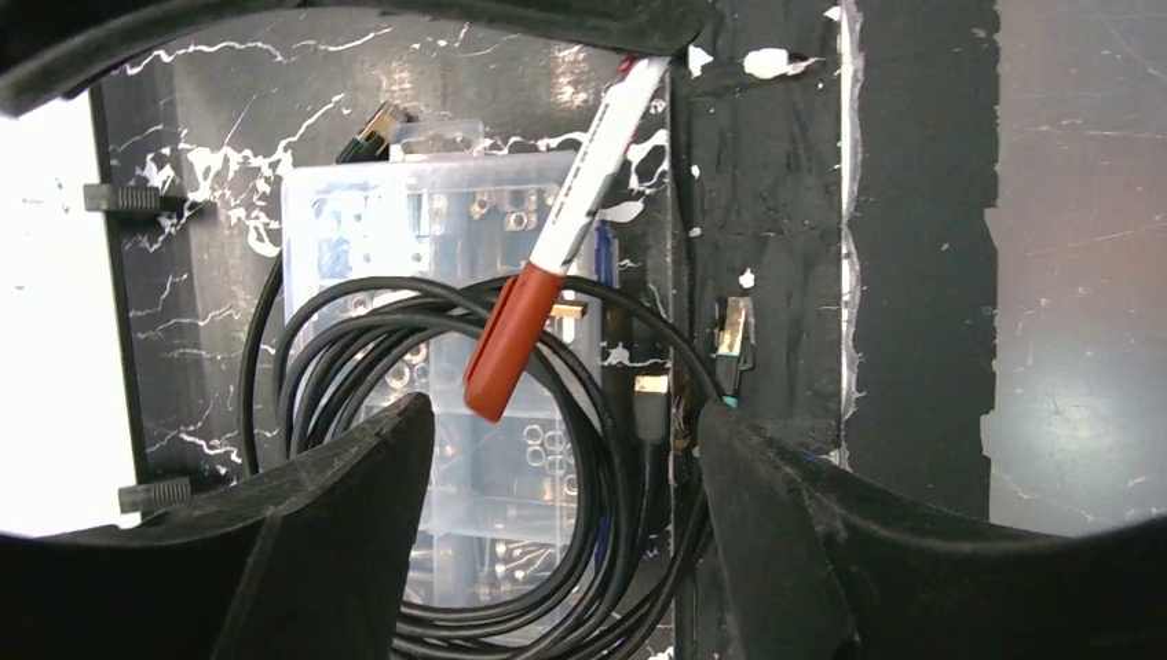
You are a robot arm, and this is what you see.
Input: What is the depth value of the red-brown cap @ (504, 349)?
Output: 0.148 m.
